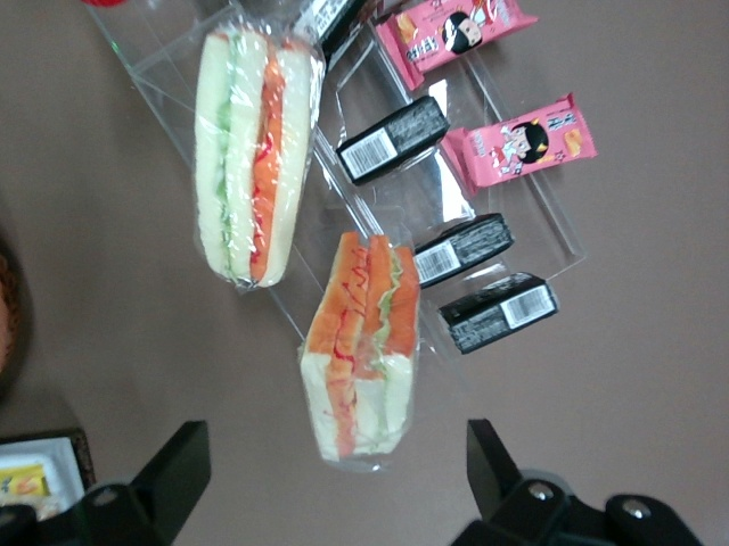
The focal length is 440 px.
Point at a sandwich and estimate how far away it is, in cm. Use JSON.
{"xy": [359, 346], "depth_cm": 19.0}
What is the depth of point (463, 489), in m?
0.46
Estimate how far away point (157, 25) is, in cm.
39.5
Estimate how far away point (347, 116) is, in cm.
41.0
